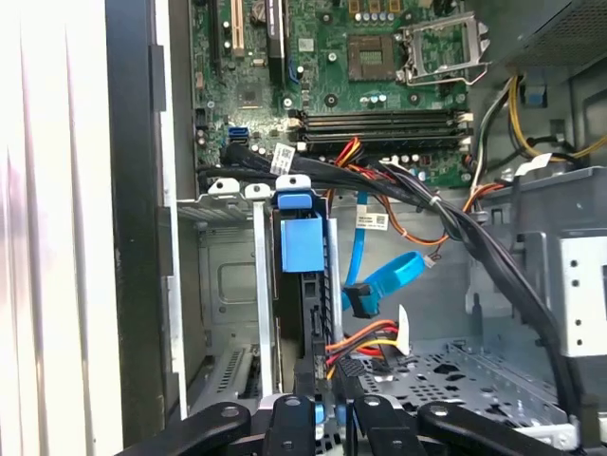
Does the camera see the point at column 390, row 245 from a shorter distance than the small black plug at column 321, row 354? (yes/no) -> No.
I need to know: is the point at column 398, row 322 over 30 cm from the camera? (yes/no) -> No.
